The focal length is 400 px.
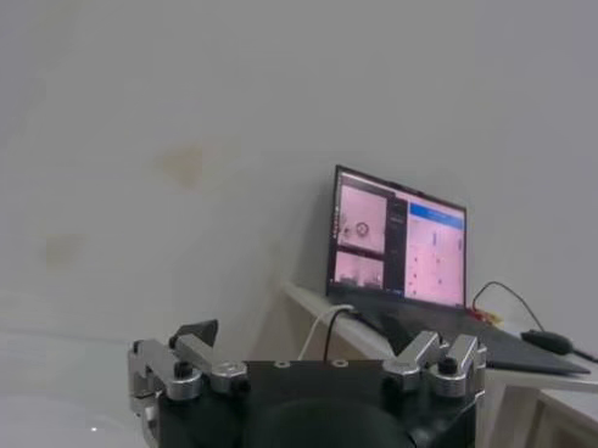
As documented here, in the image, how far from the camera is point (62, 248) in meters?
0.643

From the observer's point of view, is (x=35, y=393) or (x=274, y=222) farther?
(x=274, y=222)

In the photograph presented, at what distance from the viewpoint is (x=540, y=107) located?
106.3 centimetres

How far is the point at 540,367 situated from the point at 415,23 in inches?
28.35

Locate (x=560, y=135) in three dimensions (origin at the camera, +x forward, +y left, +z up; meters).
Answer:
(1.102, -0.702, 0.237)

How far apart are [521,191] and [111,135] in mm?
980

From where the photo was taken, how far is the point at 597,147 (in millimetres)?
1166

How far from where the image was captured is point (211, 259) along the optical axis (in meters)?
0.747

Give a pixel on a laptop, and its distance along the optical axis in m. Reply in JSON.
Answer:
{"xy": [398, 245], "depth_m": 0.837}

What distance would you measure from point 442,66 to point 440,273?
0.470 meters

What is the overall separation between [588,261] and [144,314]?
1.222 meters

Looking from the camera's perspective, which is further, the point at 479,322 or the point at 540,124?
the point at 540,124

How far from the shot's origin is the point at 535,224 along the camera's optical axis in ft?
3.569

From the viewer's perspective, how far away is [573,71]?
110.1cm

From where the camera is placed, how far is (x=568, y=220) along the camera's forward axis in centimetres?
114.0

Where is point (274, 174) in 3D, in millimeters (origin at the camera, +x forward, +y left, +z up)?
(787, 49, 96)

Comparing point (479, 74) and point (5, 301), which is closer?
point (5, 301)

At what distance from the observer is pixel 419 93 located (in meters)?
0.912
